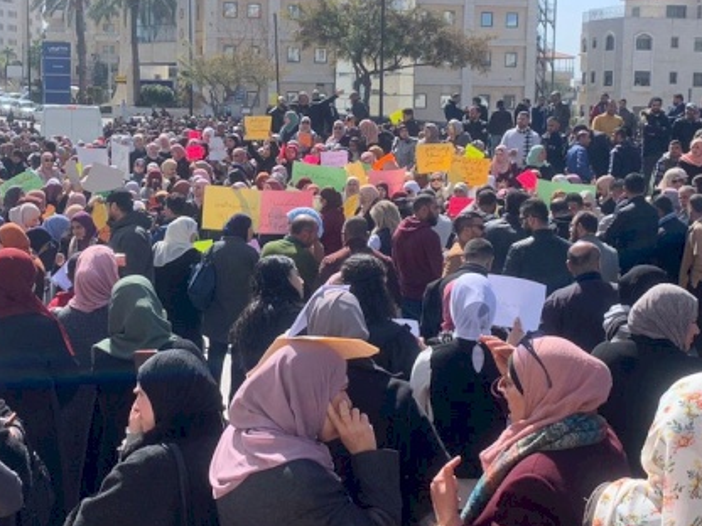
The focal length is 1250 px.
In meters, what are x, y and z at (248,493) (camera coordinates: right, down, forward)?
(-0.29, 0.65, 3.54)

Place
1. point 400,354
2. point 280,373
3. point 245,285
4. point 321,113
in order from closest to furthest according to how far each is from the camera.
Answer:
point 280,373
point 400,354
point 245,285
point 321,113

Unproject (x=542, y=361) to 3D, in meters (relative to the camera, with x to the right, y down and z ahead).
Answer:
(0.57, 0.29, 3.71)

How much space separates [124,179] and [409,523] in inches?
352

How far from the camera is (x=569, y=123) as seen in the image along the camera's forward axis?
24856 mm

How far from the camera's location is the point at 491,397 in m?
5.78

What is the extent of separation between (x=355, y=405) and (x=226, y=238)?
13.8 feet

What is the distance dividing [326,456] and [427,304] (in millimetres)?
4413

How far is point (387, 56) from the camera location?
2330 inches

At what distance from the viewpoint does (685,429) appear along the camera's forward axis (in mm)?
2947

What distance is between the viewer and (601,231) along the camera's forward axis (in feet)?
33.2

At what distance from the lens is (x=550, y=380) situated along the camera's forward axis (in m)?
3.71

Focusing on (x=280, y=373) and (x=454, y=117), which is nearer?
(x=280, y=373)

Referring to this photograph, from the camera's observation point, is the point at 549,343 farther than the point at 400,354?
No

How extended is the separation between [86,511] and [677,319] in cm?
266

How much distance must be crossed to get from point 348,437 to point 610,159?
1591 centimetres

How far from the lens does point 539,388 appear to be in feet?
12.2

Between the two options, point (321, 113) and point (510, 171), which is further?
point (321, 113)

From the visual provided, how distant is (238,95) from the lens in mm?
68863

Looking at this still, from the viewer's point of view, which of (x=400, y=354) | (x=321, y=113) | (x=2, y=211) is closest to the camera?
(x=400, y=354)

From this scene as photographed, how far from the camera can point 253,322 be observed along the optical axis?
20.1 feet

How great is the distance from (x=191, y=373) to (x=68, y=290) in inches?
202

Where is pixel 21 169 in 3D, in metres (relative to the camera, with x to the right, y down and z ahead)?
(-4.64, -1.32, 17.41)
